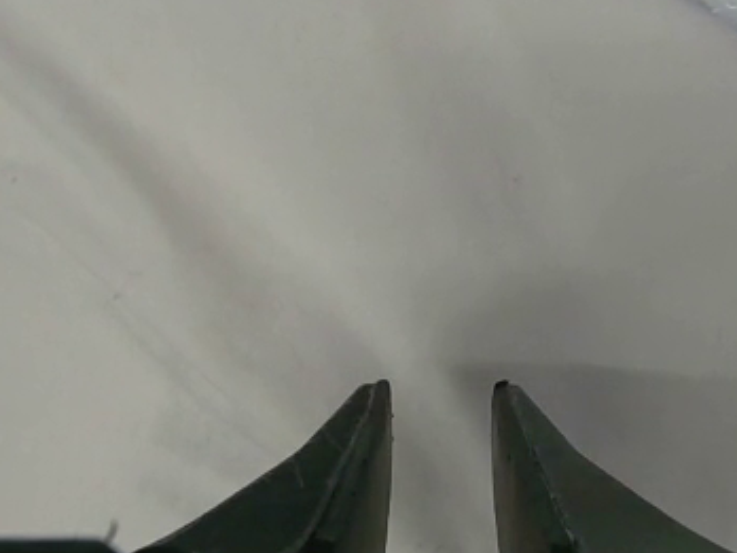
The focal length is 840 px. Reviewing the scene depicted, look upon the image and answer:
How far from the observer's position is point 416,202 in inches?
6.67

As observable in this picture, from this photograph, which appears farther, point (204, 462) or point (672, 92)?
point (204, 462)

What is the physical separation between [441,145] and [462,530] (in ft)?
0.28

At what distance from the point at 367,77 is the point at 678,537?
0.375ft

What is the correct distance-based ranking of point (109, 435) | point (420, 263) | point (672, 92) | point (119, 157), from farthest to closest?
1. point (109, 435)
2. point (119, 157)
3. point (420, 263)
4. point (672, 92)

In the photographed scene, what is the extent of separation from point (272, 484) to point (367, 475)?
1.9cm

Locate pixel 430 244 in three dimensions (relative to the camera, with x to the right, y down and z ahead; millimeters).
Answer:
(13, -6, 170)

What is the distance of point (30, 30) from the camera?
0.20 metres

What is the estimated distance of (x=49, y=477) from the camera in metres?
0.23

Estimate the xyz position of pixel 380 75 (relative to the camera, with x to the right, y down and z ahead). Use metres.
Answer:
(0.003, -0.039, 0.166)

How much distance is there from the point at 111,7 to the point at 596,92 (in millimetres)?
106

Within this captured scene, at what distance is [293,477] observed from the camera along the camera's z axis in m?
0.10

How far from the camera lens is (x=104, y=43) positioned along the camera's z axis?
189 mm

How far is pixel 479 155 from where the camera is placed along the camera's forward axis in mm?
162

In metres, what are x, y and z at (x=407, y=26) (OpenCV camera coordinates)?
(0.008, -0.048, 0.161)

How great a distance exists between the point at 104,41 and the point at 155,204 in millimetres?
37

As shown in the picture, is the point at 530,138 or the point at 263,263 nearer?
the point at 530,138

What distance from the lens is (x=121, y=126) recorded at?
0.633ft

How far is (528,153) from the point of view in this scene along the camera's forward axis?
0.16m

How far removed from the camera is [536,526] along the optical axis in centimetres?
8.5

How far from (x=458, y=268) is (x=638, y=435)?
49 mm

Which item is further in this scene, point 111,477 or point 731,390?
point 111,477

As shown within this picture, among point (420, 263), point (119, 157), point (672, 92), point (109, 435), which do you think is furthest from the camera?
point (109, 435)
